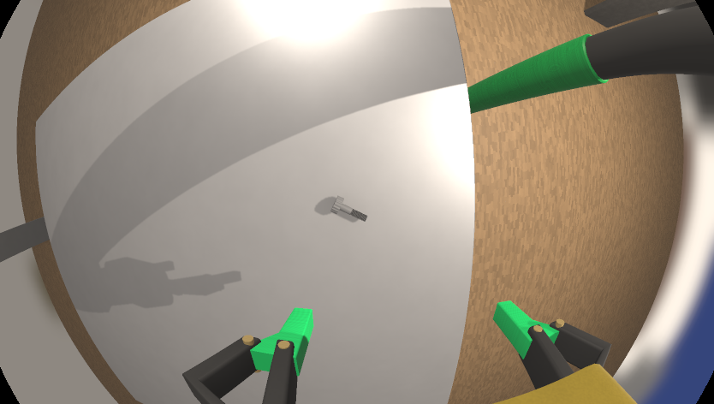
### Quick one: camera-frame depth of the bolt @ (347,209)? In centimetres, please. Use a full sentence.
The range from the camera to the bolt @ (347,209) is 26.2 centimetres.

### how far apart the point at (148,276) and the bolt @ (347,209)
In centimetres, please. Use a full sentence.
The segment joining the point at (148,276) and the bolt @ (347,209) has a length of 35.7 centimetres.

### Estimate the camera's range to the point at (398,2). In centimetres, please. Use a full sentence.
The point at (398,2) sits 22.6 centimetres from the camera.

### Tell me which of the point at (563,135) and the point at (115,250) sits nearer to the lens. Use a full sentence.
Out of the point at (563,135) and the point at (115,250), closest to the camera is the point at (115,250).

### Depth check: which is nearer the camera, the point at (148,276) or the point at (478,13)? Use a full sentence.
Comparing how far the point at (148,276) and the point at (478,13) are from the camera, the nearer is the point at (148,276).

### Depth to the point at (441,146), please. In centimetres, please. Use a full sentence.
The point at (441,146) appears at a camera distance of 26.4 centimetres.

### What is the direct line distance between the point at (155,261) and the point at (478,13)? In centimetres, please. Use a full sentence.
distance from the point at (155,261) to the point at (478,13) is roughly 150.9 centimetres

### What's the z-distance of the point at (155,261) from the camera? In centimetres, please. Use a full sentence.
From the look of it, the point at (155,261) is 28.5 centimetres from the camera.

